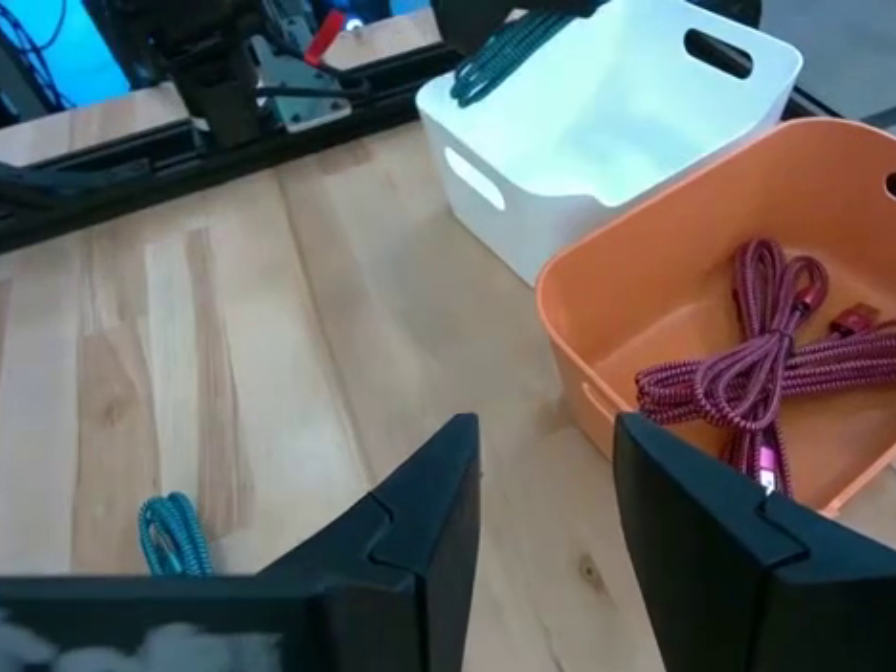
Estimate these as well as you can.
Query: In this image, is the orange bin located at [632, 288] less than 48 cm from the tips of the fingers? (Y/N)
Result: Y
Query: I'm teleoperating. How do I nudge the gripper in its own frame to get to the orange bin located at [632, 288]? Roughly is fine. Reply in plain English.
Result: The TCP reaches the orange bin located at [632, 288] after a tool-frame translation of 5 cm to the right, 3 cm down and 20 cm forward.
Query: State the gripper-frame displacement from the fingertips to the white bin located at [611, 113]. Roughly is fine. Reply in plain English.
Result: Estimate: 7 cm to the right, 5 cm up and 38 cm forward.
